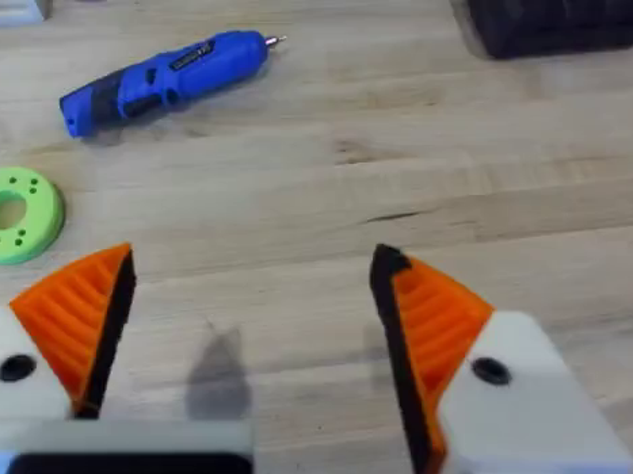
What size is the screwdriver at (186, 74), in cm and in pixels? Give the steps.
Real span ≈ 22.6 cm
Opposite edges: (64, 117), (279, 42)
Apparent span = √((279 - 64)² + (117 - 42)²) = 228 px
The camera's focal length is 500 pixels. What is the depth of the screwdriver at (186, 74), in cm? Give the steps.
Distance from the camera = focal length · real span / apparent span = 500 · 22.6 / 228 = 49.6 cm
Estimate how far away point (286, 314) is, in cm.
41.4
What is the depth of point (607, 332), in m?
0.41
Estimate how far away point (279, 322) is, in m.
0.41
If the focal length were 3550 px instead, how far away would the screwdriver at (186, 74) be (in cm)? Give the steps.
Distance from the camera = focal length · real span / apparent span = 3550 · 22.6 / 228 = 351.9 cm
